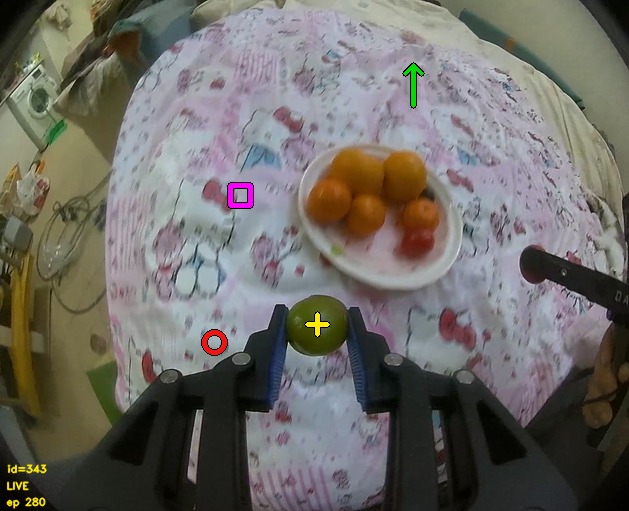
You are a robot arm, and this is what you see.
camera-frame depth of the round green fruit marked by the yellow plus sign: 10.4 centimeters
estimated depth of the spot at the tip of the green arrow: 39.2 centimeters
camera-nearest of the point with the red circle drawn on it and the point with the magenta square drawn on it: the point with the red circle drawn on it
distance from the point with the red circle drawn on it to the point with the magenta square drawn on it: 15.3 centimeters
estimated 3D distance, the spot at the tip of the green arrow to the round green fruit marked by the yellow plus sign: 57.8 centimeters
